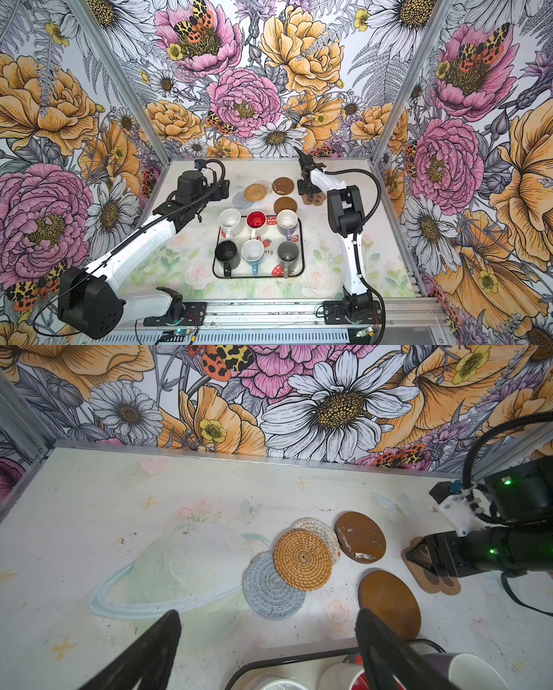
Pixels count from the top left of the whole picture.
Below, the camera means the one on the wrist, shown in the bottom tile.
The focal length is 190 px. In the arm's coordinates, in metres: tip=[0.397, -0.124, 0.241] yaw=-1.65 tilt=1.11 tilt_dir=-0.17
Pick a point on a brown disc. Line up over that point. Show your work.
Brown disc: at (359, 537)
Spot straight below the gripper: (239, 650)
Error right in the image: about 0.234 m
Error up in the image: about 0.182 m
Image right, in the arm's axes = (cos(yaw), sin(yaw)) = (cos(-1.65), sin(-1.65)) = (-0.079, -0.997)
Image up, in the arm's axes = (-sin(yaw), cos(yaw)) = (0.997, -0.079)
Move = error right * image right + error up * image up = 0.234 * (-0.079, -0.997) + 0.182 * (0.997, -0.079) = (0.163, -0.248) m
New position = tip + move = (0.397, -0.124) + (0.163, -0.248) = (0.560, -0.372) m
Distance to move = sqrt(0.163^2 + (-0.248)^2) = 0.297 m
Lined up before moving (within 0.02 m)? 0.297 >= 0.02, so no
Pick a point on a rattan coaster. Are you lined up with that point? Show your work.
Rattan coaster: at (303, 558)
Spot straight below the gripper: (239, 650)
Error right in the image: about 0.106 m
Error up in the image: about 0.130 m
Image right, in the arm's axes = (cos(yaw), sin(yaw)) = (cos(-1.65), sin(-1.65)) = (-0.079, -0.997)
Image up, in the arm's axes = (-sin(yaw), cos(yaw)) = (0.997, -0.079)
Move = error right * image right + error up * image up = 0.106 * (-0.079, -0.997) + 0.130 * (0.997, -0.079) = (0.121, -0.116) m
New position = tip + move = (0.397, -0.124) + (0.121, -0.116) = (0.518, -0.240) m
Distance to move = sqrt(0.121^2 + (-0.116)^2) = 0.168 m
Lined up (within 0.02 m)? 0.168 >= 0.02, so no
